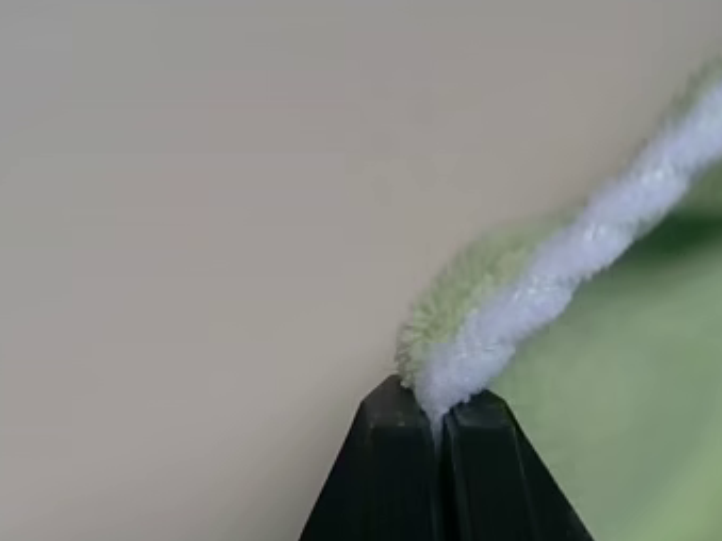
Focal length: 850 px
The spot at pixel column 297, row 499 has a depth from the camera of 0.214 m.
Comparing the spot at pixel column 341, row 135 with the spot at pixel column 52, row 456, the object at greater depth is the spot at pixel column 341, row 135.
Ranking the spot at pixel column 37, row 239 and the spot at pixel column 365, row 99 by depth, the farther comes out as the spot at pixel column 365, row 99.
